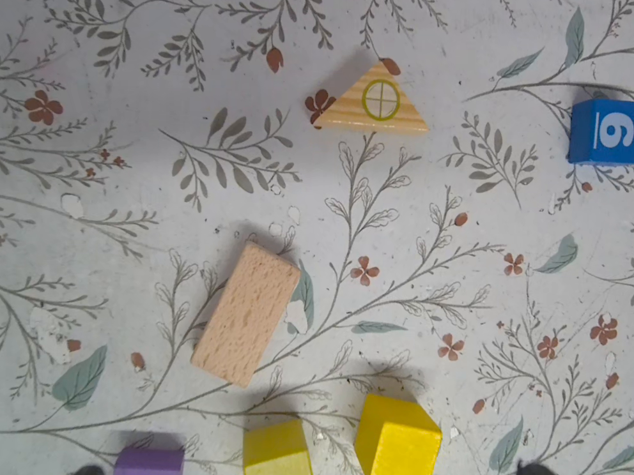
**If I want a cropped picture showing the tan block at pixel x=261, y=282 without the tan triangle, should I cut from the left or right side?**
Right

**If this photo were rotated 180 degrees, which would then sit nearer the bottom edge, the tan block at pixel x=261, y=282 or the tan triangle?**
The tan triangle

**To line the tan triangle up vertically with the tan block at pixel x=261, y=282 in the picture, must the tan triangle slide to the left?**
Yes

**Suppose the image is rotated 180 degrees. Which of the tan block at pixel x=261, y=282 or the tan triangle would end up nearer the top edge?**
The tan block

